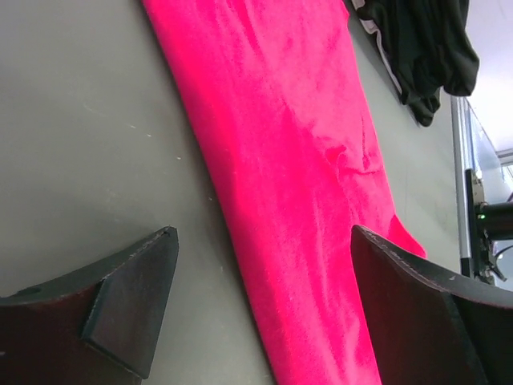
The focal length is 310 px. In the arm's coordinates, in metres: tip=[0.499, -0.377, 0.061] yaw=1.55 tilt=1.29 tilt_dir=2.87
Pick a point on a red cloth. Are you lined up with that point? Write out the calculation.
Red cloth: at (304, 160)
Going straight down, the gripper lands at: (228, 241)
Offset right in the image ≈ 0.062 m
Offset up in the image ≈ 0.065 m
Image right, in the arm's axes = (cos(yaw), sin(yaw)) = (cos(1.55), sin(1.55)) = (0.021, 1.000)
Image up, in the arm's axes = (-sin(yaw), cos(yaw)) = (-1.000, 0.021)
Move = offset right × image right + offset up × image up = 0.062 × (0.021, 1.000) + 0.065 × (-1.000, 0.021) = (-0.064, 0.063) m
Target = tip + move = (0.499, -0.377) + (-0.064, 0.063) = (0.435, -0.314) m
Length of the move = √((-0.064)² + 0.063²) = 0.090 m
Lined up (within 0.02 m)? 0.090 ≥ 0.02, so no
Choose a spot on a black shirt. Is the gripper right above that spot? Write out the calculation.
Black shirt: at (417, 48)
Going straight down, the gripper lands at: (228, 241)
Offset right in the image ≈ 0.229 m
Offset up in the image ≈ 0.246 m
Image right, in the arm's axes = (cos(yaw), sin(yaw)) = (cos(1.55), sin(1.55)) = (0.021, 1.000)
Image up, in the arm's axes = (-sin(yaw), cos(yaw)) = (-1.000, 0.021)
Move = offset right × image right + offset up × image up = 0.229 × (0.021, 1.000) + 0.246 × (-1.000, 0.021) = (-0.241, 0.234) m
Target = tip + move = (0.499, -0.377) + (-0.241, 0.234) = (0.258, -0.143) m
Length of the move = √((-0.241)² + 0.234²) = 0.336 m
Lined up (within 0.02 m)? 0.336 ≥ 0.02, so no
